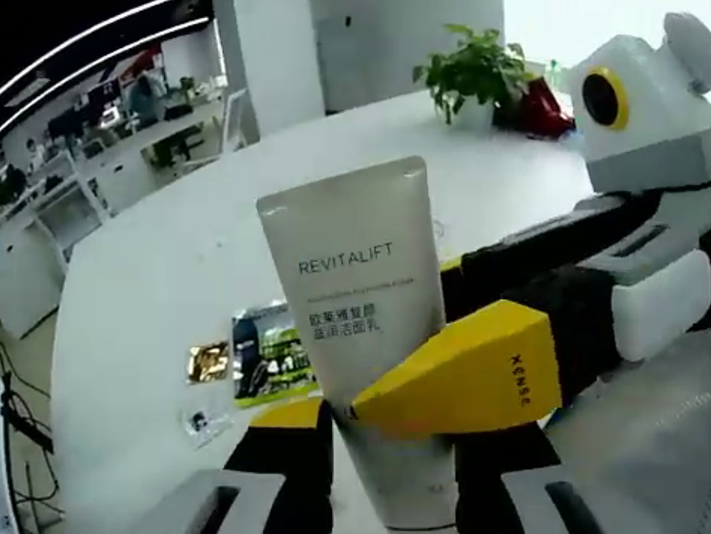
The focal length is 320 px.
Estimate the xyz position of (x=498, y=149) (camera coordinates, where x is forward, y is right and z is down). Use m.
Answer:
(0.771, 0.389, -0.322)

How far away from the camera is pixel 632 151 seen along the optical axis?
81 mm

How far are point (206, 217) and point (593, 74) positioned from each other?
785mm

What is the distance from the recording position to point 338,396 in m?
0.10

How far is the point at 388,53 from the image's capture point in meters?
2.59

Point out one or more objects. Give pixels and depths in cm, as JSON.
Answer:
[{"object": "white tube", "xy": [361, 312], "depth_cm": 9.4}, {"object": "table", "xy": [155, 282], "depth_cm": 55.7}, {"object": "potted plant", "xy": [480, 68], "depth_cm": 73.6}]

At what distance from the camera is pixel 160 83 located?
3.08m

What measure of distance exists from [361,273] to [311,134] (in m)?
1.11

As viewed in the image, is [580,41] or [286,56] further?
[286,56]

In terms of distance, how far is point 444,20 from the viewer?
1994 mm

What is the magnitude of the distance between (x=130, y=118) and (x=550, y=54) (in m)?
4.67

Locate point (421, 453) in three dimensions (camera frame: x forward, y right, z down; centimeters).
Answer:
(10.1, 2.3, 6.9)

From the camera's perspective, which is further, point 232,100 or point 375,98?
point 375,98

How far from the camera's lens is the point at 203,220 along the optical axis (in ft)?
2.33

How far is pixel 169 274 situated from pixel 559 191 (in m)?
0.84

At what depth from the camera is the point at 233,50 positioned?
7.292 ft

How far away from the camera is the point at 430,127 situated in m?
0.97

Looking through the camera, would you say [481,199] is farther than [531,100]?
No
